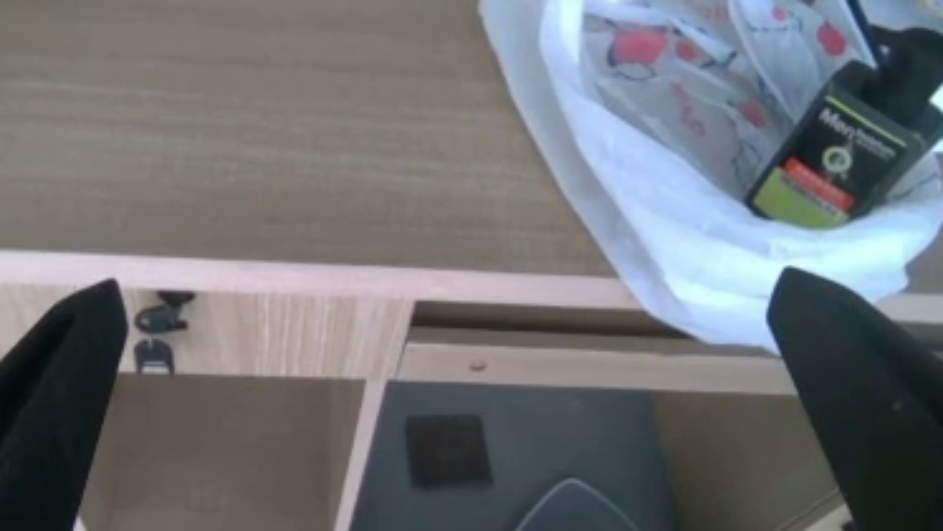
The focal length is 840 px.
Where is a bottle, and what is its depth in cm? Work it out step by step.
Position in the image: (868, 130)
Edges: (819, 95), (903, 172)
Size in the image = √((903 − 819)² + (172 − 95)²) = 114 px
Real size ≈ 6.1 cm
Depth = focal length × real size ÷ size in the image = 840 × 6.1 ÷ 114 = 44.9 cm
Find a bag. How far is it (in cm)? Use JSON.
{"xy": [673, 67], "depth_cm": 59.3}
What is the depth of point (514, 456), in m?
1.187
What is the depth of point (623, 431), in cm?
123.0
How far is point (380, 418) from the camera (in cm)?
120.3
